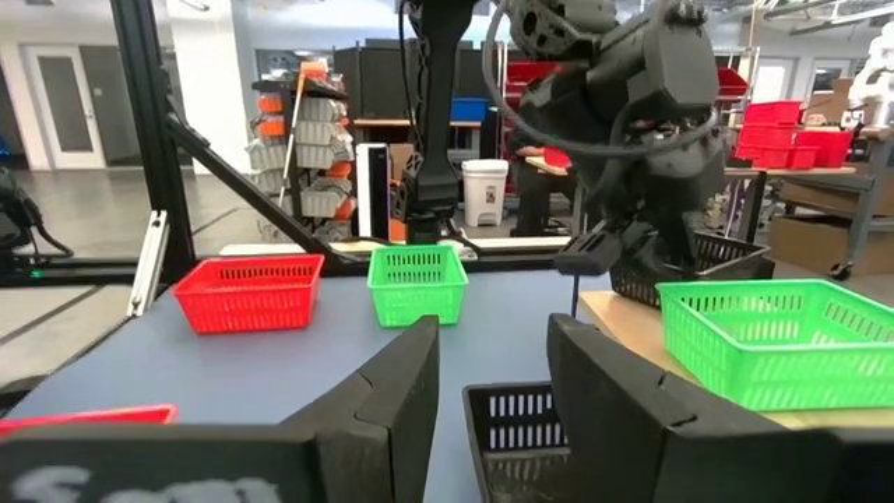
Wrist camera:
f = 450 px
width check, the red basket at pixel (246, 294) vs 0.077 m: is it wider yes
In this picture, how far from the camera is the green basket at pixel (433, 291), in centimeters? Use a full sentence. The camera is separated from the green basket at pixel (433, 291) by 49.6 cm.
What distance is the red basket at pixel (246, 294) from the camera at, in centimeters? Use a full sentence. Looking through the camera, the red basket at pixel (246, 294) is about 47.4 cm away.
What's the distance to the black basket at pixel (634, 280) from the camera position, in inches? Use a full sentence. The distance between the lens and the black basket at pixel (634, 280) is 17.6 in.
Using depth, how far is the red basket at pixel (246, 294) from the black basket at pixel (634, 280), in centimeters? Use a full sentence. A string stretched from the red basket at pixel (246, 294) to the black basket at pixel (634, 280) would measure 39.8 cm.
